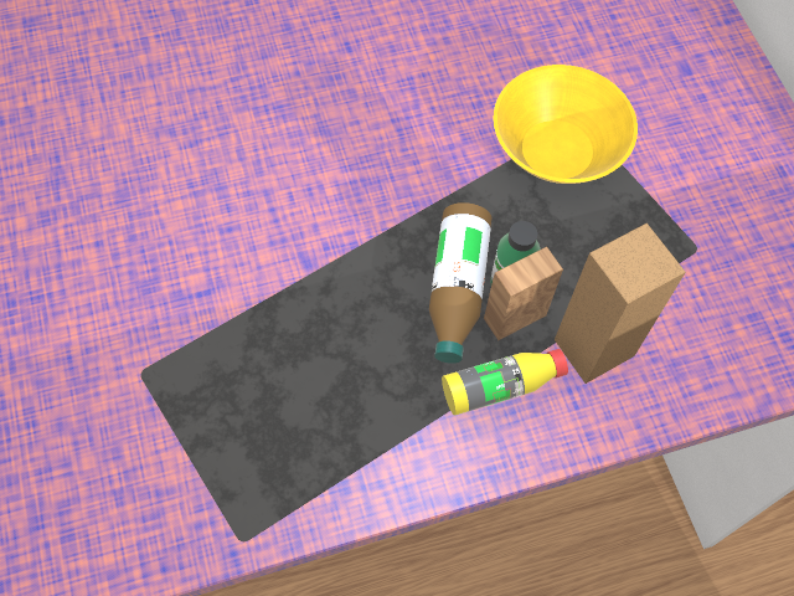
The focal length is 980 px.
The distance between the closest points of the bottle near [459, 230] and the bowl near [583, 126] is 66 millimetres.
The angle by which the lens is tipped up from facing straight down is 27°.
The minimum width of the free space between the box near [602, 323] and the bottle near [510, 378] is 12 millimetres.
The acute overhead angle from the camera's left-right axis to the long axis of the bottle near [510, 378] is 18°.
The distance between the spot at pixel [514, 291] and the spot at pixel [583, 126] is 326 millimetres.
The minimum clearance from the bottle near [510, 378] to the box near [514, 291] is 31 millimetres.
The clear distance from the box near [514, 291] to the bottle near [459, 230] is 6 millimetres.
